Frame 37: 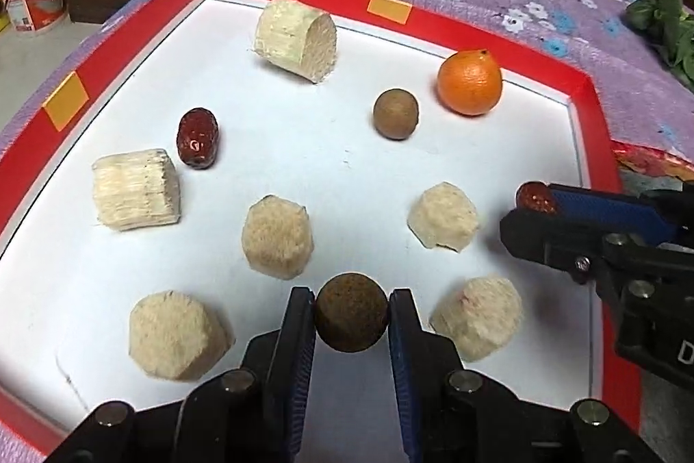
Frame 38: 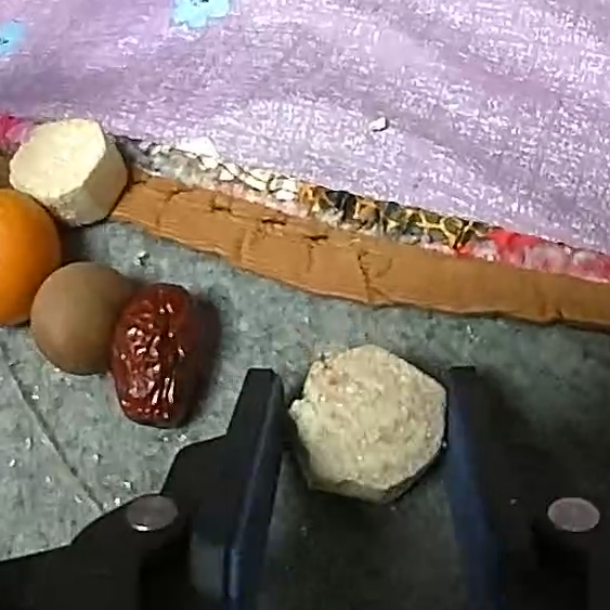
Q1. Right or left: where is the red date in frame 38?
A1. Left

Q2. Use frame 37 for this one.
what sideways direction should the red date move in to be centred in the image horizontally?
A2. Right

